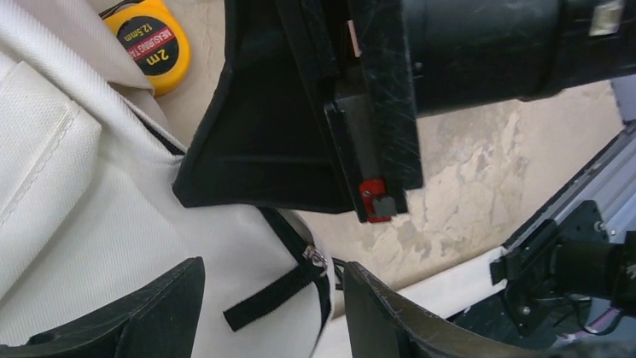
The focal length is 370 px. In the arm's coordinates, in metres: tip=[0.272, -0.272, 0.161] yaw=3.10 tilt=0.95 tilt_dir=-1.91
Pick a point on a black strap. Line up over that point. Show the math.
Black strap: pixel (271, 296)
Spot straight below the gripper: (240, 257)
Error right in the image: about 0.016 m
Error up in the image: about -0.020 m
Image right, in the arm's axes = (cos(yaw), sin(yaw)) = (cos(3.10), sin(3.10)) = (-0.999, 0.042)
Image up, in the arm's axes = (-sin(yaw), cos(yaw)) = (-0.042, -0.999)
Move = error right * image right + error up * image up = 0.016 * (-0.999, 0.042) + (-0.020) * (-0.042, -0.999) = (-0.015, 0.021) m
New position = tip + move = (0.272, -0.272) + (-0.015, 0.021) = (0.257, -0.251) m
Distance to move = sqrt((-0.015)^2 + 0.021^2) = 0.026 m
Lined up before moving (within 0.02 m)? 0.026 >= 0.02, so no
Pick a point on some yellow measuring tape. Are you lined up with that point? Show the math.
Yellow measuring tape: pixel (151, 47)
Spot straight below the gripper: (240, 257)
Error right in the image: about -0.045 m
Error up in the image: about 0.137 m
Image right, in the arm's axes = (cos(yaw), sin(yaw)) = (cos(3.10), sin(3.10)) = (-0.999, 0.042)
Image up, in the arm's axes = (-sin(yaw), cos(yaw)) = (-0.042, -0.999)
Move = error right * image right + error up * image up = -0.045 * (-0.999, 0.042) + 0.137 * (-0.042, -0.999) = (0.039, -0.139) m
New position = tip + move = (0.272, -0.272) + (0.039, -0.139) = (0.311, -0.411) m
Distance to move = sqrt(0.039^2 + (-0.139)^2) = 0.144 m
Lined up (within 0.02 m)? 0.144 >= 0.02, so no
